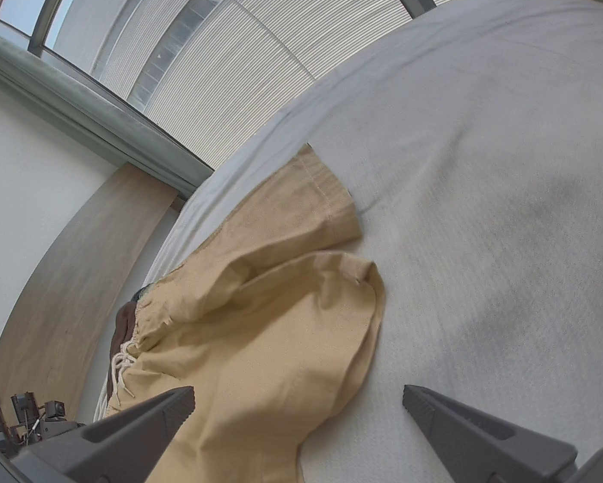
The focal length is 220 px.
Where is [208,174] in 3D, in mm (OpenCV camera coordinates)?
(-541, -403, 1243)

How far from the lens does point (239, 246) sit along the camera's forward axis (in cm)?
27.7

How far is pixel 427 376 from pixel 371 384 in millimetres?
28

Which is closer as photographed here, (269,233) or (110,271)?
(269,233)

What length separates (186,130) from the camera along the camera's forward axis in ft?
3.82

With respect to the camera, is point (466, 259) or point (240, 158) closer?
point (466, 259)

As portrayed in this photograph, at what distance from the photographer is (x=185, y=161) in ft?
3.84

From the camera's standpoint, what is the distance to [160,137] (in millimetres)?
1063

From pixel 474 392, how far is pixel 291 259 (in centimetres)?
13.3

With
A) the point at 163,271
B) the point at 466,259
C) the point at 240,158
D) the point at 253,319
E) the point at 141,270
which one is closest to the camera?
the point at 466,259

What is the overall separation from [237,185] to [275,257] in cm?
40.9

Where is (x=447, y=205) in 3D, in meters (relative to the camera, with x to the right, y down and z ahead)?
(0.086, -0.024, 0.119)

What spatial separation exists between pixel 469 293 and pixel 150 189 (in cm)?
150.2

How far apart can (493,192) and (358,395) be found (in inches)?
5.20

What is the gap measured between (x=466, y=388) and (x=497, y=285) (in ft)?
0.15

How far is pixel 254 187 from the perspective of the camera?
40.4 cm

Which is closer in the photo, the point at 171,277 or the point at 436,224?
the point at 436,224

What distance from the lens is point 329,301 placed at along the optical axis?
133 mm

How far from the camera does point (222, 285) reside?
0.17 meters

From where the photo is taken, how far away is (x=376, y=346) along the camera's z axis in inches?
4.03

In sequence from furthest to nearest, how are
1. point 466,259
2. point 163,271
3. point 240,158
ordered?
point 240,158, point 163,271, point 466,259

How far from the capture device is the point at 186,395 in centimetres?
7.1

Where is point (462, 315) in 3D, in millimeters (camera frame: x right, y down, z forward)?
(73, 31, 83)
